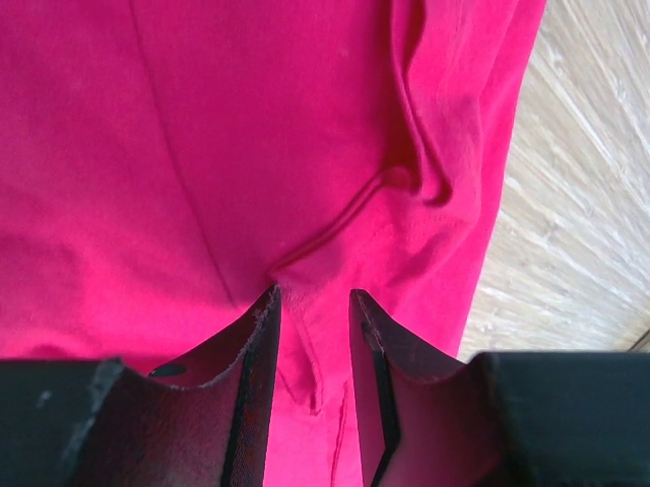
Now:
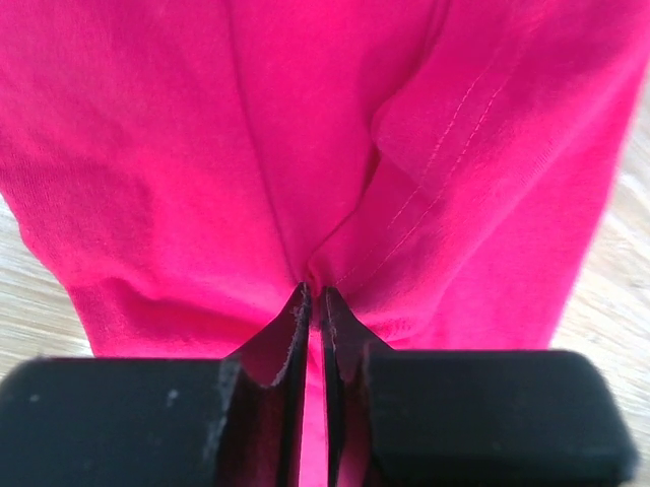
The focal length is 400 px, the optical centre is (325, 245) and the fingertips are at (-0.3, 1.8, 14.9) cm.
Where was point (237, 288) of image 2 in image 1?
[177, 333]
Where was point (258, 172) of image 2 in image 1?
[198, 228]
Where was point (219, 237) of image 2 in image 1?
[159, 290]
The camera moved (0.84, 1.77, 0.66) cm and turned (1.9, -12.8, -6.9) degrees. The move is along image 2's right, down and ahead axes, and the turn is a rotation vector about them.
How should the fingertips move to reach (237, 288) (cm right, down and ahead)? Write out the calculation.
In image 1: (177, 333)
Lens distortion: small
Corrected for the turn = (177, 333) rotated by (-1.9, 12.8, 6.9) degrees = (262, 329)
Shift in y = 329 - 288 = 41 px
Pixels from centre = 329 - 245 = 84 px
Depth = (focal length × move down - pixels from centre × move ahead) / shift = (400 × 1.77 - 84 × 0.66) / 41 = (708 - 55.44) / 41 = 652.56 / 41 = 15.9 cm
Right of the camera = (x - centre x) × depth / focal length = (237 - 325) × 15.9 / 400 = -3.5 cm
Down from the camera = (y - centre y) × depth / focal length = (288 - 245) × 15.9 / 400 = 1.7 cm
Offset = (right, down, depth) - fingertips = (-3.5, 1.7, 15.9) - (-0.3, 1.8, 14.9) = (-3.2, -0.1, 1.0) cm
Would the fingertips close on that exact spot? maybe
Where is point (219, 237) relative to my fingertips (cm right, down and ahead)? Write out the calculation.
In image 1: (159, 290)
Lens distortion: small
Corrected for the turn = (159, 290) rotated by (-1.9, 12.8, 6.9) degrees = (251, 286)
Shift in y = 286 - 237 = 49 px
Pixels from centre = 286 - 245 = 41 px
Depth = (focal length × move down - pixels from centre × move ahead) / shift = (400 × 1.77 - 41 × 0.66) / 49 = (708 - 27.06) / 49 = 680.94 / 49 = 13.9 cm
Right of the camera = (x - centre x) × depth / focal length = (219 - 325) × 13.9 / 400 = -3.7 cm
Down from the camera = (y - centre y) × depth / focal length = (237 - 245) × 13.9 / 400 = -0.3 cm
Offset = (right, down, depth) - fingertips = (-3.7, -0.3, 13.9) - (-0.3, 1.8, 14.9) = (-3.4, -2.1, -1.0) cm
Would the fingertips close on that exact spot? no
